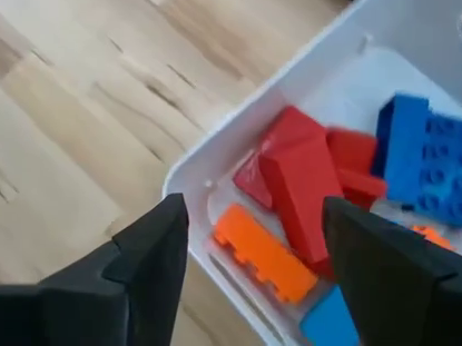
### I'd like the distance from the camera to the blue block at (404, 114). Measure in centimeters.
Approx. 21.3 centimeters

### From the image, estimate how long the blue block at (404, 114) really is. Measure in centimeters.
Approx. 6.3 centimeters

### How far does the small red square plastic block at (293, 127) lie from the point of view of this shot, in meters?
Approx. 0.218 meters

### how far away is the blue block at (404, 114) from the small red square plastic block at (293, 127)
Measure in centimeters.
Approx. 6.6 centimeters

